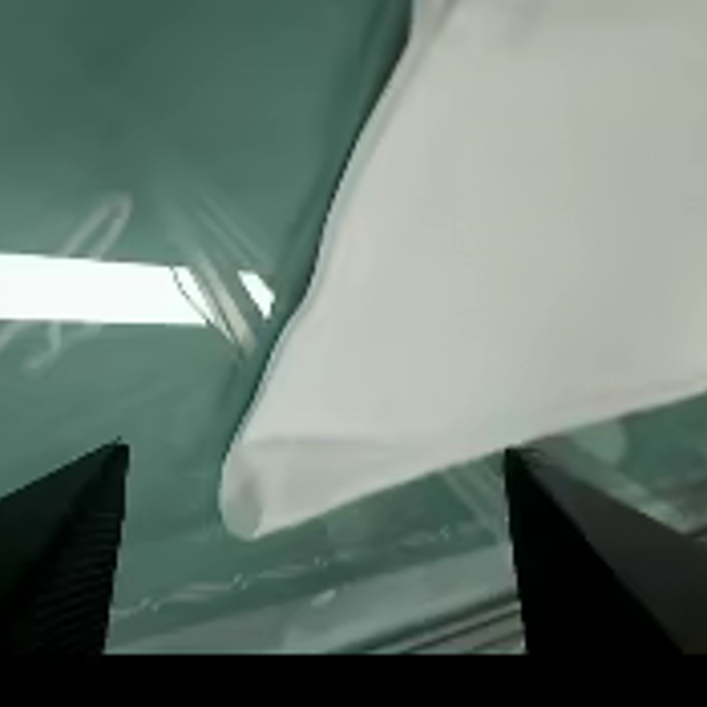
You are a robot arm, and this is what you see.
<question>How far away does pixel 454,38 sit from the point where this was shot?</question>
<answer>22 centimetres</answer>
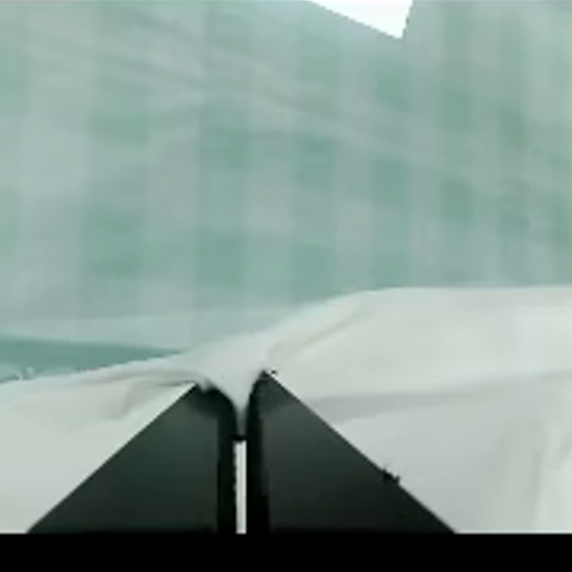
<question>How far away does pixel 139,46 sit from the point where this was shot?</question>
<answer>48 centimetres</answer>
